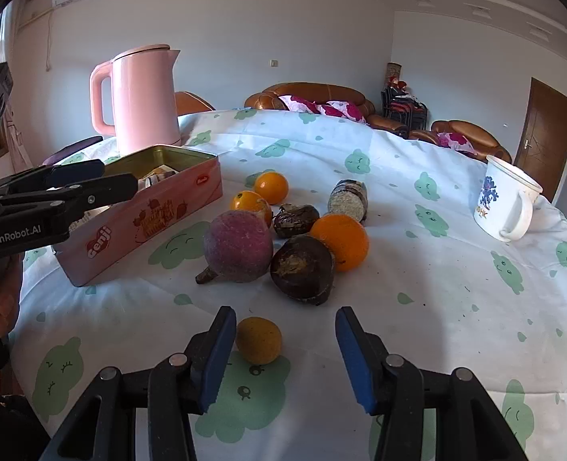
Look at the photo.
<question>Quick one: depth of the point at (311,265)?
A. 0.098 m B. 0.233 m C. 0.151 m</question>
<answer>C</answer>
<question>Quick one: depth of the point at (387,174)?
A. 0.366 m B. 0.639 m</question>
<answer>A</answer>
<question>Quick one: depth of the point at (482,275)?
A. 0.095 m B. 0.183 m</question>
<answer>B</answer>
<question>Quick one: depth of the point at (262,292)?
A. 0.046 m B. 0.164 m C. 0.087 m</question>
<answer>B</answer>
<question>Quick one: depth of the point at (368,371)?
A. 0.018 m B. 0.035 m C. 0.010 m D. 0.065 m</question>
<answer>D</answer>
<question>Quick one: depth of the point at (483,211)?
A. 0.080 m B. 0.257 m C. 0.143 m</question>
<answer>B</answer>
